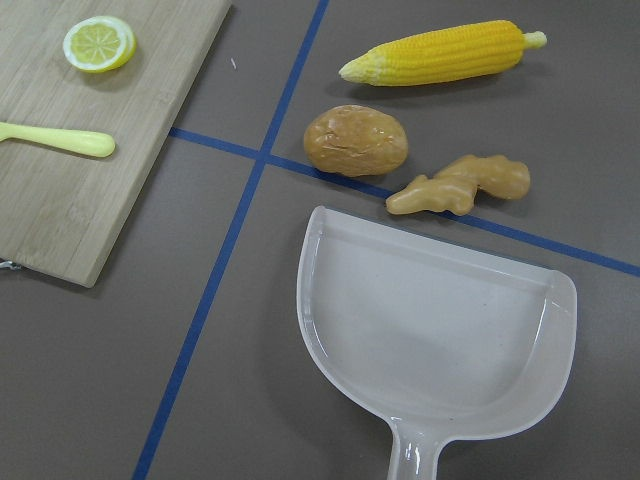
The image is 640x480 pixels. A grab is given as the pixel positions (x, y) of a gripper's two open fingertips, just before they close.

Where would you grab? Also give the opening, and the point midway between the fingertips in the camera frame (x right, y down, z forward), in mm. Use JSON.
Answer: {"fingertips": [[331, 106], [337, 187]], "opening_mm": 85, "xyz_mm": [13, -89, 427]}

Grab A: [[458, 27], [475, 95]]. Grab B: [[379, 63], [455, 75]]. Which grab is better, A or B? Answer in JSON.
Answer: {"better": "A", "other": "too_narrow"}

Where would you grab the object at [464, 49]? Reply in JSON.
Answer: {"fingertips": [[434, 29], [456, 101]]}

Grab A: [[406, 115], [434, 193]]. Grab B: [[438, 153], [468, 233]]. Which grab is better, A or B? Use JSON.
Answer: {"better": "B", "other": "finger_hits_object"}

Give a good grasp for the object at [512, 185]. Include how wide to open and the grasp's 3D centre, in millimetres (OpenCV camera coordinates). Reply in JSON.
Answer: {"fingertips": [[437, 160], [467, 227]], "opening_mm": 72, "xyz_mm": [123, -46, 435]}

